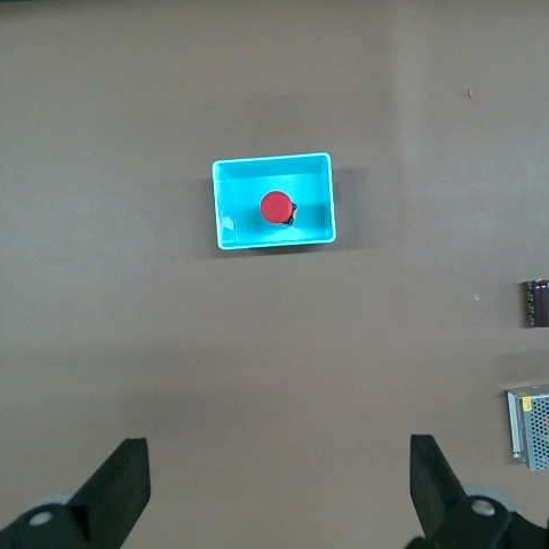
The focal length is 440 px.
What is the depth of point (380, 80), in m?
0.59
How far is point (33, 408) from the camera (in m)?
0.62
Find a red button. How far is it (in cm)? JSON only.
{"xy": [277, 206], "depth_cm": 52.5}
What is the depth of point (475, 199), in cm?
59.8
